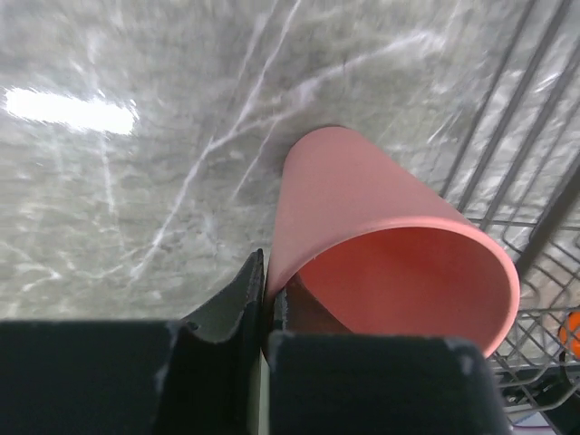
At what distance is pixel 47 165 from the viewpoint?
0.190 metres

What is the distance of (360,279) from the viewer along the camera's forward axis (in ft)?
0.576

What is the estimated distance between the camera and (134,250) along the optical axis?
0.757 feet

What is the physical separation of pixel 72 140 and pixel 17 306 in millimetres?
124

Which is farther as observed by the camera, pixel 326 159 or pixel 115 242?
pixel 115 242

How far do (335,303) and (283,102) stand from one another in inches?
4.65

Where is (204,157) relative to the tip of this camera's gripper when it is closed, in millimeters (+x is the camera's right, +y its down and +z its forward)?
(-44, -55, 62)

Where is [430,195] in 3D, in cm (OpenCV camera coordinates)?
(4.8, -0.8, 12.0)

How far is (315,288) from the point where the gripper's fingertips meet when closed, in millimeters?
30

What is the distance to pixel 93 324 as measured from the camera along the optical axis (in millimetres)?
33

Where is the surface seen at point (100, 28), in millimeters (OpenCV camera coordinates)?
(-89, -90, 166)

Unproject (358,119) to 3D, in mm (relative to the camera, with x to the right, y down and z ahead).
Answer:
(45, -64, 226)

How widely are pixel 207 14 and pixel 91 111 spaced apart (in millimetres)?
77

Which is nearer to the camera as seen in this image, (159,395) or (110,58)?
(159,395)

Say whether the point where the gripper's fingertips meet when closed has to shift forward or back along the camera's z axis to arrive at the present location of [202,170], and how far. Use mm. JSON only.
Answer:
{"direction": "forward", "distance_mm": 67}

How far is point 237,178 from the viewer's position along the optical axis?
0.736 ft

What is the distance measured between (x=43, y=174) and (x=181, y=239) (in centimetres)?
8.6

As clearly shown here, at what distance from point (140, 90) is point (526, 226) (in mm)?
340

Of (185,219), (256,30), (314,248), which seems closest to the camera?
(314,248)

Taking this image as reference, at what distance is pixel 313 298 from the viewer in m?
0.097

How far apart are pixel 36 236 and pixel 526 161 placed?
35.6 cm

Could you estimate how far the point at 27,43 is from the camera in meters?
0.162

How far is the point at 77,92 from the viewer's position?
0.177 m

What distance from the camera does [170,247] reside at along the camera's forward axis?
0.237 m

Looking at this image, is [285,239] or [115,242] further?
[115,242]

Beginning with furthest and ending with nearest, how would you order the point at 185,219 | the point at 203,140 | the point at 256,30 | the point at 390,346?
the point at 185,219 → the point at 203,140 → the point at 256,30 → the point at 390,346

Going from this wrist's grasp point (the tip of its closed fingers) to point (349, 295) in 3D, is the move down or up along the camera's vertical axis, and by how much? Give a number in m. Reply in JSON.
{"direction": "down", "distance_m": 0.018}
